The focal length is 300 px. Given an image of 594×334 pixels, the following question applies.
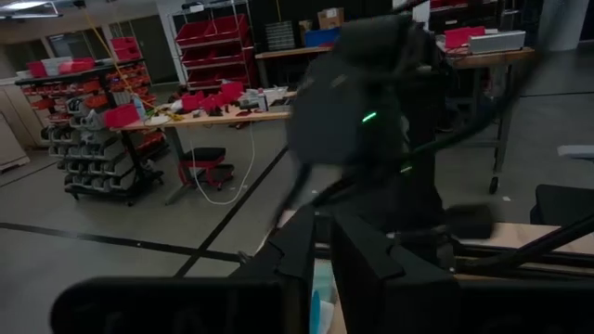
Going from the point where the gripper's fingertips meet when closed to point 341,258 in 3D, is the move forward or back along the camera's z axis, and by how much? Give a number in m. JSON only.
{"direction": "back", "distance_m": 0.020}

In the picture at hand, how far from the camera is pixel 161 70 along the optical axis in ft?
18.675

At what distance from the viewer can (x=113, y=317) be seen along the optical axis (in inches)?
1.35

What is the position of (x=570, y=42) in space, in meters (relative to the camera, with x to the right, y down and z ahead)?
(4.428, -2.080, 4.859)

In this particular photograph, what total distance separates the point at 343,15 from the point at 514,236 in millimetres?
4166

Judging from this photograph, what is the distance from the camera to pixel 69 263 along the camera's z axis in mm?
2212

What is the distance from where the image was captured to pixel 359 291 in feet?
0.241

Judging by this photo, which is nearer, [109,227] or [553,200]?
[553,200]

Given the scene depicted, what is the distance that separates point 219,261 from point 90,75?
195.0 cm

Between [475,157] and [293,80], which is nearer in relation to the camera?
[475,157]

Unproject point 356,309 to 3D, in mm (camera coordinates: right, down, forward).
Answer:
(15, 36, 76)

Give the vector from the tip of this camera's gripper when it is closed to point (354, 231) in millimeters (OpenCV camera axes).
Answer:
(5, -2, -26)

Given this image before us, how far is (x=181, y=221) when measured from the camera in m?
2.507

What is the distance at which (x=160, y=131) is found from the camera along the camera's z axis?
3.862 metres

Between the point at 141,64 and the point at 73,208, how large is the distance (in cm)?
172.6

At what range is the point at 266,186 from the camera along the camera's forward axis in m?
2.827

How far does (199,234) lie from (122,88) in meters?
1.539

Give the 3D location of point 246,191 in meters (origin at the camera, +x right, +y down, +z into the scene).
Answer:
(-0.486, 0.203, 2.789)

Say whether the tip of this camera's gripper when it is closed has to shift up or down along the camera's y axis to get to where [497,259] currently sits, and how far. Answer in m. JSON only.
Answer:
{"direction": "down", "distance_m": 0.157}

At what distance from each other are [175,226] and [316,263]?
6.839ft

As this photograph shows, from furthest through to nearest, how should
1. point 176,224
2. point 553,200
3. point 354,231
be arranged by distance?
point 176,224 > point 553,200 > point 354,231

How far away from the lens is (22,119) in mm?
4556

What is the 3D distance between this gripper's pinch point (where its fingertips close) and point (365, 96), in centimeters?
12.5

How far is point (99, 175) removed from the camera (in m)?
2.885

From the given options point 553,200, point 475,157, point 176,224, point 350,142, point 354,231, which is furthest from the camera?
point 475,157

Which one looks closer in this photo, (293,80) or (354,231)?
(354,231)

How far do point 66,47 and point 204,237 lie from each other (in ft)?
16.439
